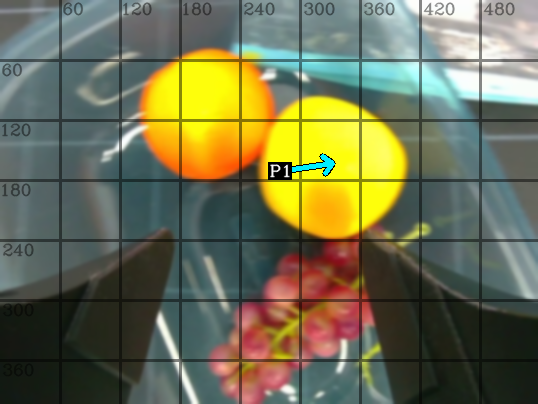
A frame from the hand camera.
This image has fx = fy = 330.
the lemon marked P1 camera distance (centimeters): 16.2
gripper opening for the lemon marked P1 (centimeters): 7.8
